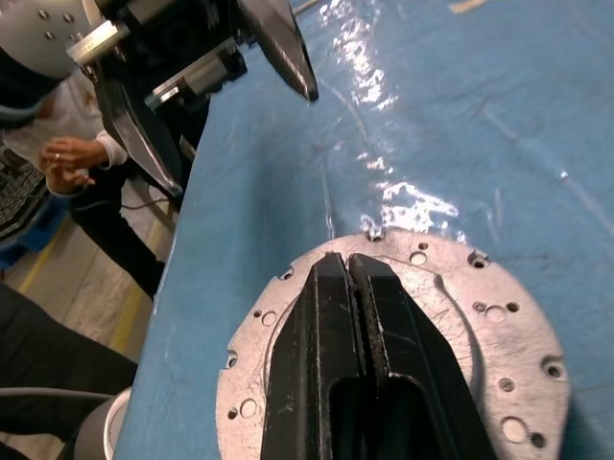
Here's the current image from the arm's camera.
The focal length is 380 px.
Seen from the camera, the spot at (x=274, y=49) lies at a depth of 12.7 centimetres.
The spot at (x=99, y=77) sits 15.1 centimetres from the camera.
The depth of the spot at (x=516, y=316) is 11.3 centimetres.
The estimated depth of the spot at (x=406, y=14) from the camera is 38.2 centimetres.
